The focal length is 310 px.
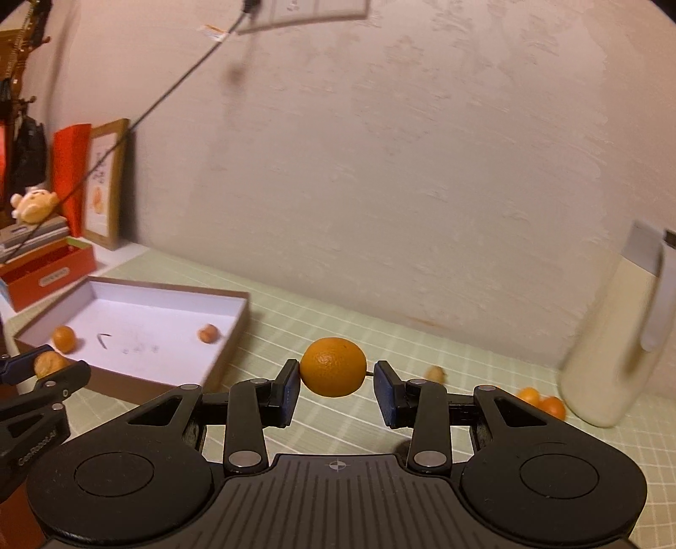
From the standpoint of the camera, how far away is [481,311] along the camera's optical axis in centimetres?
45.8

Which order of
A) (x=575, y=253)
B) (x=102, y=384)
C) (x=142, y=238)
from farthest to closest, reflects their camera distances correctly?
(x=142, y=238), (x=575, y=253), (x=102, y=384)

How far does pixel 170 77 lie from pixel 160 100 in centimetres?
20.3

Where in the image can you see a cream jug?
(621,338)

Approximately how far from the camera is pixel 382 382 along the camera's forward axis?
0.116 meters

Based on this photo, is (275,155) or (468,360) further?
(275,155)

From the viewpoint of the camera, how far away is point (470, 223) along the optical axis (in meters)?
0.419

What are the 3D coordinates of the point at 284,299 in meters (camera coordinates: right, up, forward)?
(-0.086, -0.014, 0.532)

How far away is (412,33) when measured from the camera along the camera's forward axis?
0.338 m

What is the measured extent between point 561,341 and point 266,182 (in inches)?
22.29

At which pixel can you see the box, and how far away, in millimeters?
(239,315), 400 millimeters

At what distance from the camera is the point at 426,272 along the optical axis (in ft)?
1.554

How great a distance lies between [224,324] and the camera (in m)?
0.449

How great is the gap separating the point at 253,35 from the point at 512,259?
58.6 cm

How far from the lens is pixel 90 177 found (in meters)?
0.687

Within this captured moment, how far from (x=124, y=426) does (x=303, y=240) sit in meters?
0.497

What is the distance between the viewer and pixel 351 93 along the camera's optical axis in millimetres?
414

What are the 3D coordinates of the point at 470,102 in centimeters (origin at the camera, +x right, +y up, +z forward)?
(18.5, 25.9, 35.3)

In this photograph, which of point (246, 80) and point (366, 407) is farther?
point (246, 80)
